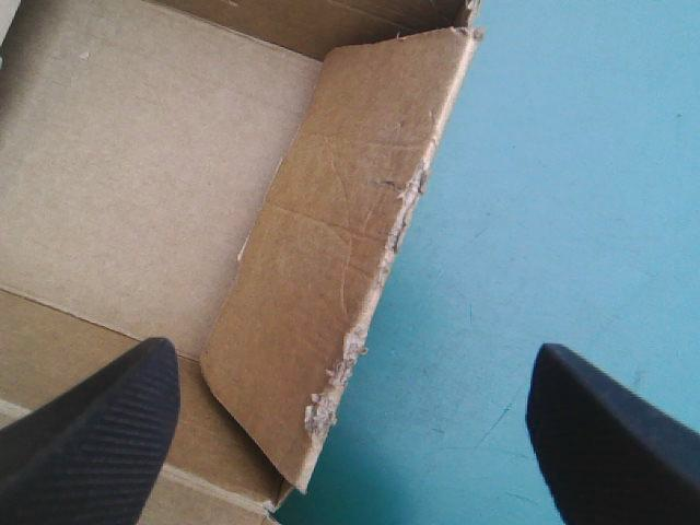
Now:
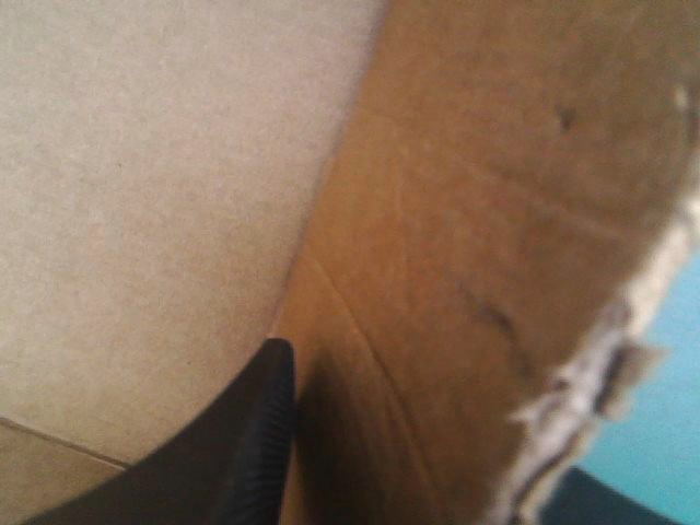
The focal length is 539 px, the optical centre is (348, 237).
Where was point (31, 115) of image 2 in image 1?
[166, 157]
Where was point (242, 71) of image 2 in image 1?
[280, 138]
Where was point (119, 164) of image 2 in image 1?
[211, 183]
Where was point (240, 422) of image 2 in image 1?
on the gripper
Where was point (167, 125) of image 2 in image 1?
[239, 163]
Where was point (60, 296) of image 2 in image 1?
[168, 256]
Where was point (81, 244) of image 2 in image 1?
[184, 226]
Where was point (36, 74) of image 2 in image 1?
[172, 137]
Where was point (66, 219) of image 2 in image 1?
[177, 212]
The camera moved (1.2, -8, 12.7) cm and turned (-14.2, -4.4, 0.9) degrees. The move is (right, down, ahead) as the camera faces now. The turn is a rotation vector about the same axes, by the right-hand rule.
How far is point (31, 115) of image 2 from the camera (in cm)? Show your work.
In image 1: (166, 157)
Lens distortion: small
With the camera's turn undone = (166, 157) rotated by (14.2, 4.4, -0.9) degrees = (198, 19)
Disparity in x = 198 − 31 = 167 px
Pixels from centre = 198 − 348 = -150 px
Depth = (focal length × move right − pixels from centre × move ahead) ÷ disparity = (539 × 1.2 − (-150) × 12.7) ÷ 167 = (646.8 − (-1905)) ÷ 167 = 2551.8 ÷ 167 = 15.3 cm
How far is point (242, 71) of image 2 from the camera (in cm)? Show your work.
In image 1: (280, 138)
Lens distortion: small
With the camera's turn undone = (280, 138) rotated by (14.2, 4.4, -0.9) degrees = (315, -8)
Disparity in y = -8 − 71 = -79 px
Pixels from centre = -8 − 237 = -245 px
Depth = (focal length × move down − pixels from centre × move ahead) ÷ disparity = (539 × (-8) − (-245) × 12.7) ÷ (-79) = (-4312 − (-3111.5)) ÷ (-79) = -1200.5 ÷ (-79) = 15.2 cm
